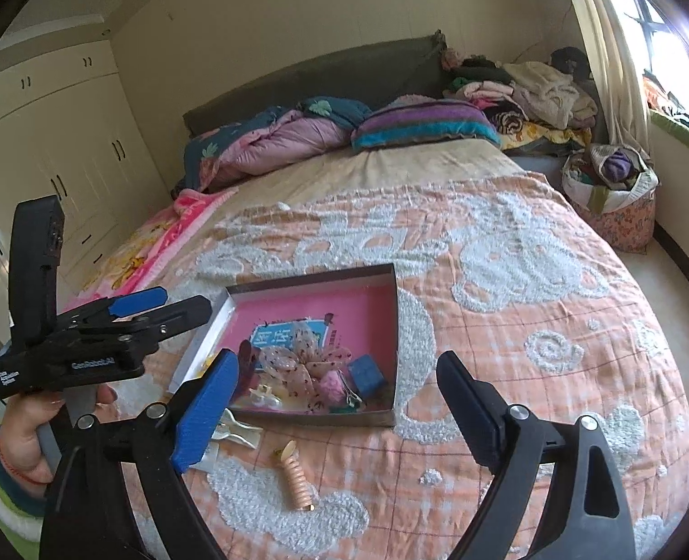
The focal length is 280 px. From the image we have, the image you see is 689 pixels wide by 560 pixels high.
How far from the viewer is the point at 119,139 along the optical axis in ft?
5.823

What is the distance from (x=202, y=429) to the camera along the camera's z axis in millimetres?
77

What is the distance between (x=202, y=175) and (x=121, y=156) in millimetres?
1695

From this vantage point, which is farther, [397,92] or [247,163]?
[397,92]

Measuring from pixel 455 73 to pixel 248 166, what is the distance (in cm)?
136.6

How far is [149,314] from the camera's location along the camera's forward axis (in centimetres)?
13.0

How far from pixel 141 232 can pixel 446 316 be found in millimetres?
1610

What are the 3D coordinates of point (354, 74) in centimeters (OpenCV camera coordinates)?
(7.8, -140.9, 152.8)

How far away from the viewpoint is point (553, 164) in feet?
3.626

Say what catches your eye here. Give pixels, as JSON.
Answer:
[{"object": "cloth basket", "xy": [612, 195]}, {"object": "box", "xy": [394, 336]}]

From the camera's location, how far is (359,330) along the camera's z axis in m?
0.363

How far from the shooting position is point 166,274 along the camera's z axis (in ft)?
2.271

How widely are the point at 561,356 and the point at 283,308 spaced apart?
405mm

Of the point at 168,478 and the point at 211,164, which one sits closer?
the point at 168,478

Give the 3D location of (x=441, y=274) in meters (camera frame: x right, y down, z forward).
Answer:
(0.148, -0.009, 0.409)

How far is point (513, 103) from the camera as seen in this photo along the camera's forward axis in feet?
3.509

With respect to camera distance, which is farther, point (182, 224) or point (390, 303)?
point (182, 224)

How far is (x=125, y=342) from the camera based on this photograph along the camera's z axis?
111mm
